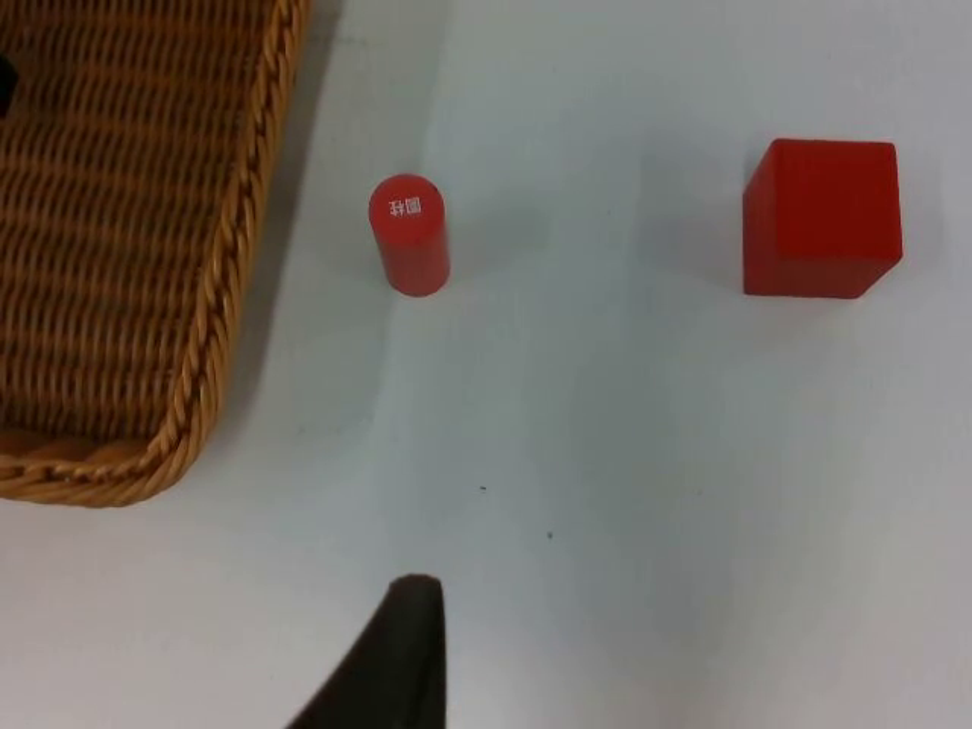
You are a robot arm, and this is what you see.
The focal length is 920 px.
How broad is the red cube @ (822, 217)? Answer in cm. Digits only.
6.5
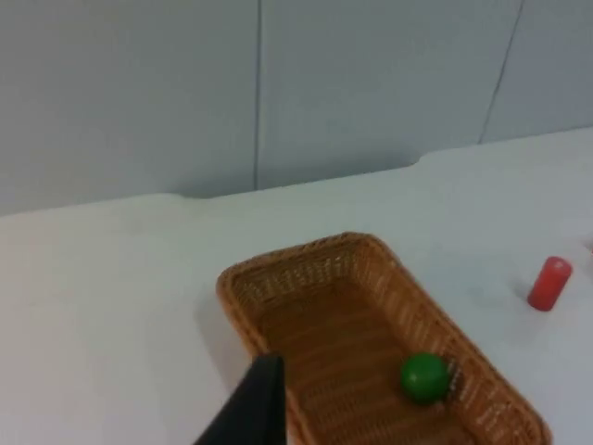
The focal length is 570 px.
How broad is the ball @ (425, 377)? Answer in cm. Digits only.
4.5
